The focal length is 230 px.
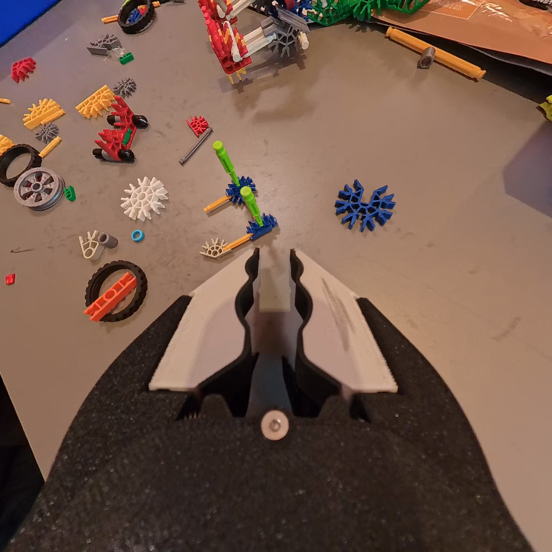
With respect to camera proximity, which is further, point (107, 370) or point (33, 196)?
point (33, 196)

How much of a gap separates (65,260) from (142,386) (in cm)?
19.0

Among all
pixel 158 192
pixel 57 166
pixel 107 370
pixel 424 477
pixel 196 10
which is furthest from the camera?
pixel 196 10

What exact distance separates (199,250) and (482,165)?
0.666 feet

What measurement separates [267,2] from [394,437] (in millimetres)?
305

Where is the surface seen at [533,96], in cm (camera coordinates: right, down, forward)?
(18.0, -12.6, 16.3)

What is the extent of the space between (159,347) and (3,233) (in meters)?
0.253

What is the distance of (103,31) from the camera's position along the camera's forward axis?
0.880ft

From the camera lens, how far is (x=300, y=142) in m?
0.185

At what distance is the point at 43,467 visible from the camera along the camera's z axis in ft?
0.486

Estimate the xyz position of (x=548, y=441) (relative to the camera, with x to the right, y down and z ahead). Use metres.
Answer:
(0.132, 0.080, 0.113)

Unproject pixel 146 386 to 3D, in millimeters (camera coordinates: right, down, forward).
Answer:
(-35, 30, 63)

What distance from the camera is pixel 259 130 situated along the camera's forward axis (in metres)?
0.195

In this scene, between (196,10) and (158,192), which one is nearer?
(158,192)

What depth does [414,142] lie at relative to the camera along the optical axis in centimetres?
16.9

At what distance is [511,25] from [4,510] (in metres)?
0.570

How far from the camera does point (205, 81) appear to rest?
221 millimetres

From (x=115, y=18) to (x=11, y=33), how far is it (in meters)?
0.150

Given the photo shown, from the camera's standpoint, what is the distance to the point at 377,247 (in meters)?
0.153

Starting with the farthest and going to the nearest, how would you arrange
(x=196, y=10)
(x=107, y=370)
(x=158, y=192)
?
(x=196, y=10), (x=158, y=192), (x=107, y=370)

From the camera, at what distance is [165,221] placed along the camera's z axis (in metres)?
0.185

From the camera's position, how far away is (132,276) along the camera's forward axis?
0.173 meters

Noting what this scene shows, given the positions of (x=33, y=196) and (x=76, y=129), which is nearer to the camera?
(x=33, y=196)
